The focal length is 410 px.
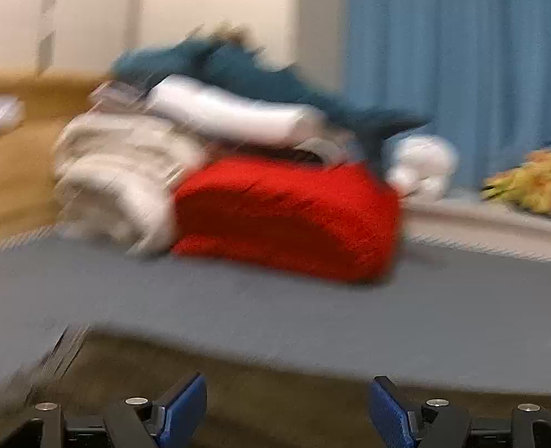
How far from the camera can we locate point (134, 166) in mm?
1204

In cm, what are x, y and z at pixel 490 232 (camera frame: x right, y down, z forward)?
(72.8, 1.0, 128.3)

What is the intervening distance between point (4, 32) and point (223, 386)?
149.5 centimetres

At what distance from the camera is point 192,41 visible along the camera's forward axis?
49.78 inches

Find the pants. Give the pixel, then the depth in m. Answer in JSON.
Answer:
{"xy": [284, 421], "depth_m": 0.431}

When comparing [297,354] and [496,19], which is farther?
[496,19]

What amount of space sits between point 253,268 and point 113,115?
70.4 centimetres

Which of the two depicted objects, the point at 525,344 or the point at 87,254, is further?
the point at 87,254

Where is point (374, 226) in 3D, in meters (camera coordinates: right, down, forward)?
(0.229, 0.003, 0.946)

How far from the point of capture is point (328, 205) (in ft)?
3.027

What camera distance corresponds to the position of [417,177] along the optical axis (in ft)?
4.667

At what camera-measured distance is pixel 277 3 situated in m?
1.431

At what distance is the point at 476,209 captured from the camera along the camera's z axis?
1.312 metres

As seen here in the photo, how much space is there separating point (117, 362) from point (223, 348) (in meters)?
0.197

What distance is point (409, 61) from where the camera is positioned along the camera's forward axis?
1.917 m

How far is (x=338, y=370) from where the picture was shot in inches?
23.63

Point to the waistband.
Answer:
(34,374)

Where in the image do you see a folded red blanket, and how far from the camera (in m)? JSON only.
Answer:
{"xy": [288, 220], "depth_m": 0.958}

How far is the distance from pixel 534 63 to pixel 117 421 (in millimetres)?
2202

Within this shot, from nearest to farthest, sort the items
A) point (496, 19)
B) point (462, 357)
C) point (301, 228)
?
point (462, 357)
point (301, 228)
point (496, 19)
